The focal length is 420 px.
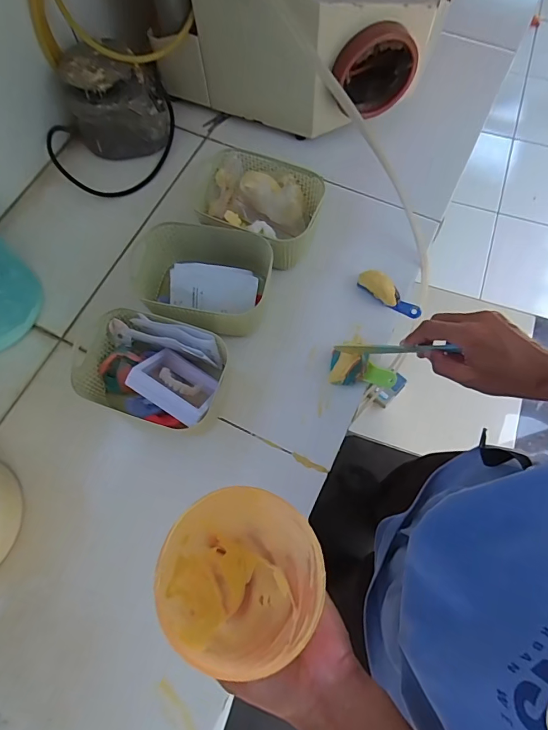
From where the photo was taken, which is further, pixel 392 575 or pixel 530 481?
pixel 392 575

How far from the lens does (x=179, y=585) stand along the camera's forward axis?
1.067 ft

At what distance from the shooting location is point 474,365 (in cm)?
41.0

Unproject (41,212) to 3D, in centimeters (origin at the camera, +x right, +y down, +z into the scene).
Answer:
(-35.9, -23.6, 64.5)

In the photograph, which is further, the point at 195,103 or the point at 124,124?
the point at 195,103

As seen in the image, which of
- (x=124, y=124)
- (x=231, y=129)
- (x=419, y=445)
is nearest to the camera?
(x=124, y=124)

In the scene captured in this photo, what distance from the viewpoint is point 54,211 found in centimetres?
63.9

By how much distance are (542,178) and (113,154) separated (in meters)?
1.797

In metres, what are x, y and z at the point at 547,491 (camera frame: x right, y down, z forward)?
(0.183, 0.085, 0.280)

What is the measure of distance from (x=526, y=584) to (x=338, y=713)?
0.147m

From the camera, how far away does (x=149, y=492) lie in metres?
0.505

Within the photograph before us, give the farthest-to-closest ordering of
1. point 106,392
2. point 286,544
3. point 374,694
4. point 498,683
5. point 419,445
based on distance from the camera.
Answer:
1. point 419,445
2. point 106,392
3. point 286,544
4. point 374,694
5. point 498,683

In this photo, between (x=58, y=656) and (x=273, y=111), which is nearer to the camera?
(x=58, y=656)

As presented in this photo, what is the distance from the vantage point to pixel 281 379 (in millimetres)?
541

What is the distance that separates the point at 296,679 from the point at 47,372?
463 millimetres

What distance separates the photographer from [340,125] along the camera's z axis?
24.33 inches

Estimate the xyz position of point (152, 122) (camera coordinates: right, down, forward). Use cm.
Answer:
(-18.8, -37.4, 64.4)

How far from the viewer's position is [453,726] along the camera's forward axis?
0.269 metres

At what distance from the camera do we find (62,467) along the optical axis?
0.498 m

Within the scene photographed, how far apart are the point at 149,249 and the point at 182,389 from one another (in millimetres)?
197

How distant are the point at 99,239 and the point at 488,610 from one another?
2.201 feet

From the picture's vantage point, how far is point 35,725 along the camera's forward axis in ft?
1.397

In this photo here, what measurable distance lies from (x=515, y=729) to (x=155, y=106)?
2.570 feet
